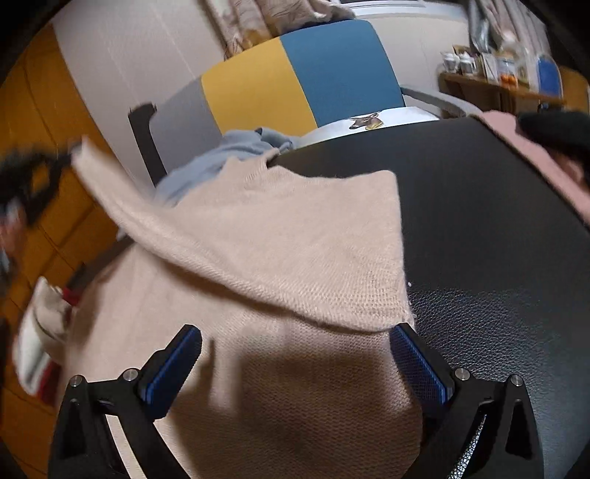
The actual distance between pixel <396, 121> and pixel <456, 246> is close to 22.3 inches.
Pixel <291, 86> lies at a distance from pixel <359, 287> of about 34.1 inches.
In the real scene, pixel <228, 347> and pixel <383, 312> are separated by 3.8 inches, point to point.
